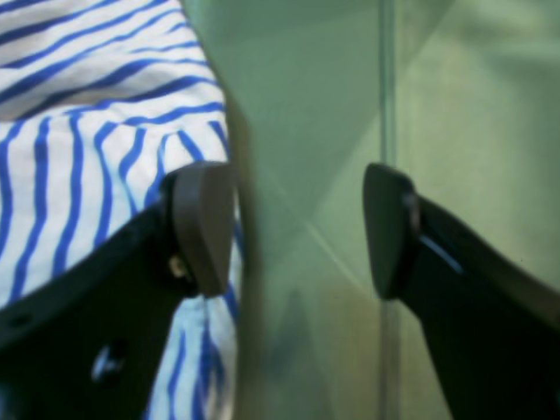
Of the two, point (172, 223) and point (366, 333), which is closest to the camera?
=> Point (172, 223).
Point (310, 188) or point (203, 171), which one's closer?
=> Point (203, 171).
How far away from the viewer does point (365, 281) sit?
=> 17.0cm.
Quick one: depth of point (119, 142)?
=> 18.8cm.
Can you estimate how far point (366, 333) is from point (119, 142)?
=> 17.2cm.
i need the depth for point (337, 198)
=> 18.4cm.
